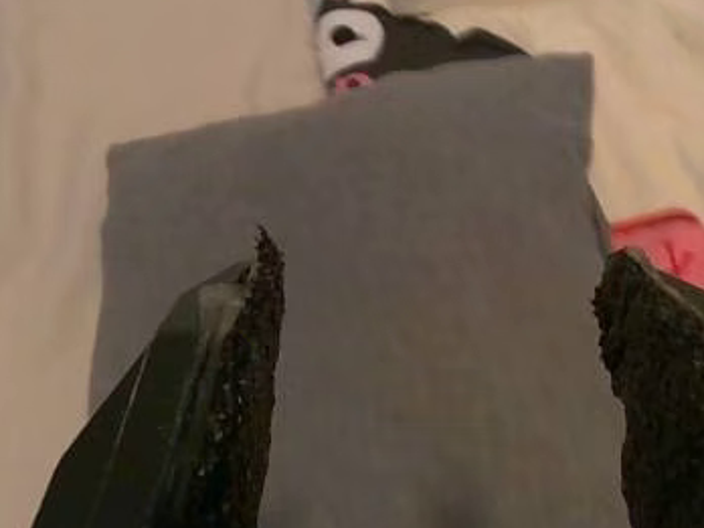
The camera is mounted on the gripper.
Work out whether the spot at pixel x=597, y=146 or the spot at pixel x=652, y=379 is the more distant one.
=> The spot at pixel x=597, y=146.
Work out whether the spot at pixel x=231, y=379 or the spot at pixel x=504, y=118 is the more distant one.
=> The spot at pixel x=504, y=118.
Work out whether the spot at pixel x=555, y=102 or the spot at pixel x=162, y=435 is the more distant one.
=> The spot at pixel x=555, y=102.
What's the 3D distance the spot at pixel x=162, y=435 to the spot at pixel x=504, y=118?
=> 0.35 m.
